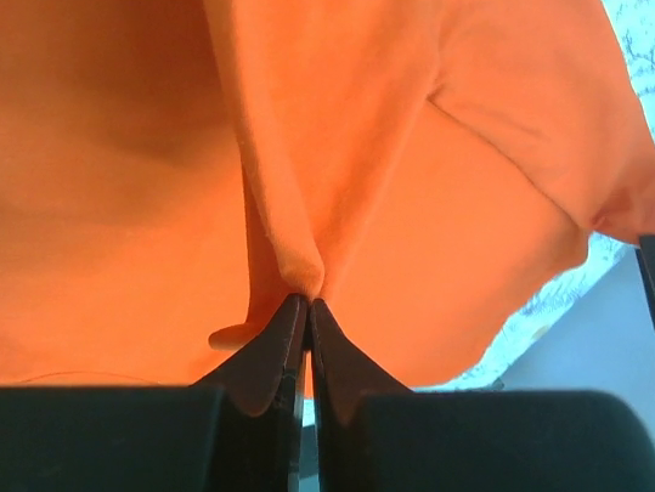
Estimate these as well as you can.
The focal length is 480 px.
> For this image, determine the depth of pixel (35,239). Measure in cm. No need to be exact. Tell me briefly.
Measured from the camera, pixel (35,239) is 18 centimetres away.
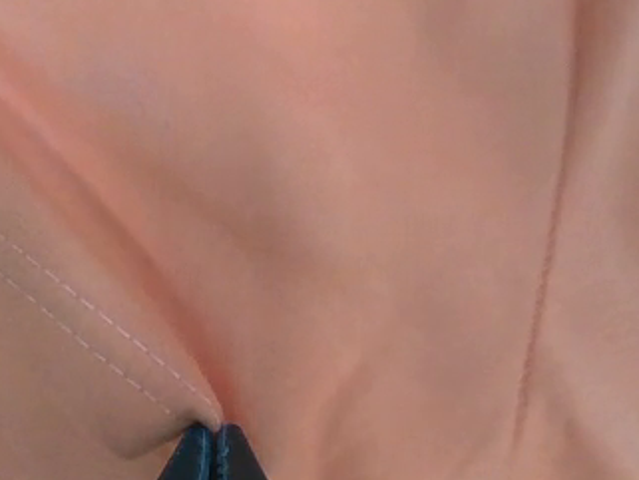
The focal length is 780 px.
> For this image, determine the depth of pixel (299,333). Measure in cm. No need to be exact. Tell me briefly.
Measured from the camera, pixel (299,333) is 17 centimetres away.
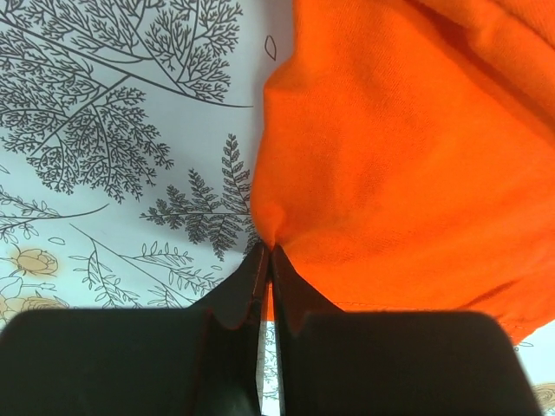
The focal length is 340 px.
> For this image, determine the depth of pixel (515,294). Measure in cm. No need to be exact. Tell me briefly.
Measured from the camera, pixel (515,294) is 16 centimetres away.
